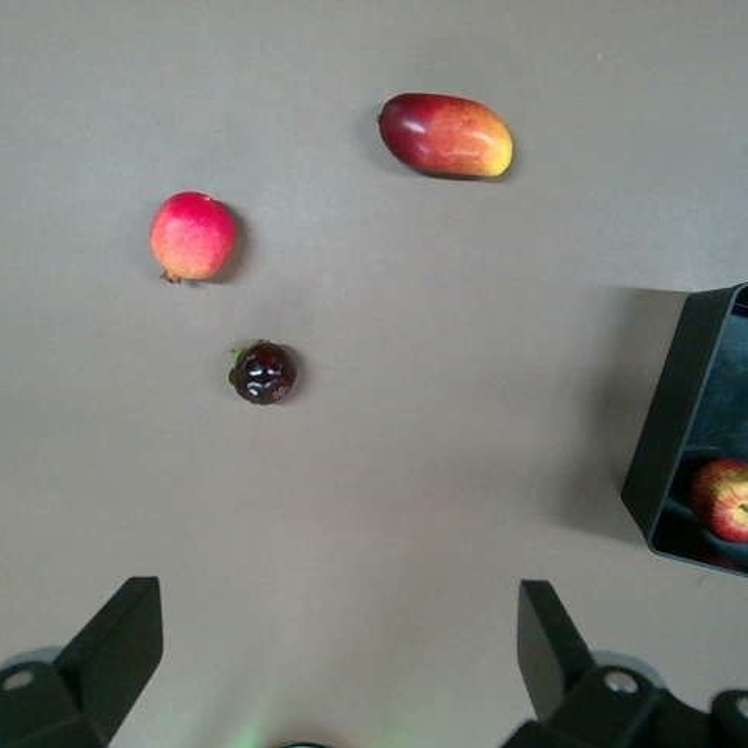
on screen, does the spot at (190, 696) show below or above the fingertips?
In the photo, the spot at (190, 696) is below the fingertips.
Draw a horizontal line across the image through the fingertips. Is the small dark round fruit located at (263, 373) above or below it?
In the image, the small dark round fruit located at (263, 373) is above the fingertips.
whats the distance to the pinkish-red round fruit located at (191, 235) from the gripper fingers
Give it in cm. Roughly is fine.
I estimate 44 cm.
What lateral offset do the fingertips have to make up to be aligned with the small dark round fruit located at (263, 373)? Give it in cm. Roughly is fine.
10 cm left, more or less.
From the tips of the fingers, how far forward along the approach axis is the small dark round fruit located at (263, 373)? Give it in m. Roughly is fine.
Approximately 0.41 m.
